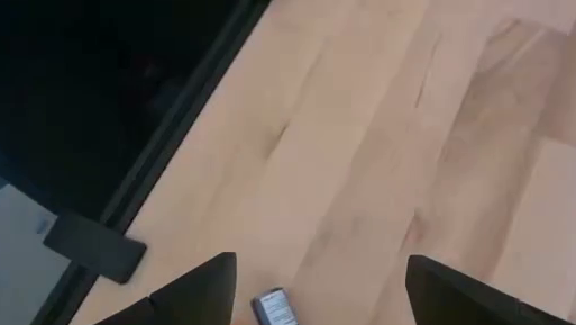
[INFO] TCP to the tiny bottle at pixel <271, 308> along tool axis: 6 centimeters
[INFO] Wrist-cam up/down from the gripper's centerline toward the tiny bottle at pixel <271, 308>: Down
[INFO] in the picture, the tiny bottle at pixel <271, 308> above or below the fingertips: Below
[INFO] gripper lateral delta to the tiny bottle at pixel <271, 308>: 2 centimeters to the left
